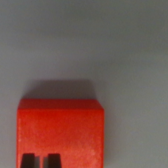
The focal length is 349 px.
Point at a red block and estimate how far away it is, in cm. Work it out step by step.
Pixel: (61, 134)
Endpoints: (17, 140), (103, 140)
Span in the image = 103 − 17 = 86 px
Physical span ≈ 4.3 cm
Depth = focal length × physical span ÷ span in the image = 349 × 4.3 ÷ 86 = 17.4 cm
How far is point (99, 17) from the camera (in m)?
0.191
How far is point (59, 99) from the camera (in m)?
0.193
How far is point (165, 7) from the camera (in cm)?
19.1
